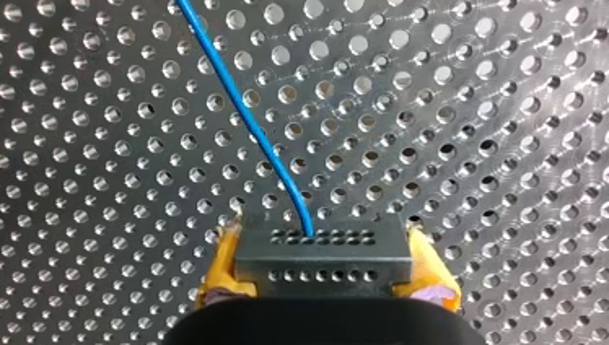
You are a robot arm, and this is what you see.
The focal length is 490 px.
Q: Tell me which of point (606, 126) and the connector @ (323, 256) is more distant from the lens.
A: Point (606, 126).
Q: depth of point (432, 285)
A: 11.7 centimeters.
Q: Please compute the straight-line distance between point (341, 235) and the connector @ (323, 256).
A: 1.1 centimeters.
